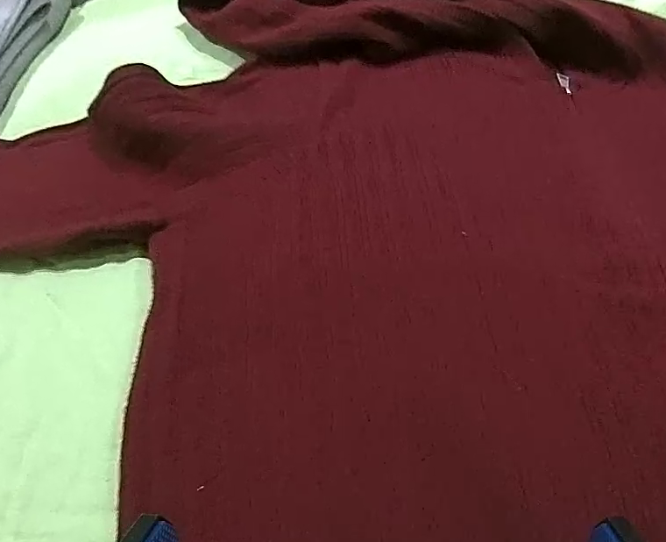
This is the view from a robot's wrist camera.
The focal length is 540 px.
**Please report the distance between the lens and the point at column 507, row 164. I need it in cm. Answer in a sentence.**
In this image, the depth of the point at column 507, row 164 is roughly 27.6 cm.

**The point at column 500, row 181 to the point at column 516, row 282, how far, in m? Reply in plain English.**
Straight-line distance, the point at column 500, row 181 to the point at column 516, row 282: 0.069 m.

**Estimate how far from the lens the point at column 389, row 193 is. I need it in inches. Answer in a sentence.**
The depth of the point at column 389, row 193 is 10.6 in.

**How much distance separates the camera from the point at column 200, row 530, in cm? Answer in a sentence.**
Looking through the camera, the point at column 200, row 530 is about 16.9 cm away.

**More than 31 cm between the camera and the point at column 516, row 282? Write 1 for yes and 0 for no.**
0

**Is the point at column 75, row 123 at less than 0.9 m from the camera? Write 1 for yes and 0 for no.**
1

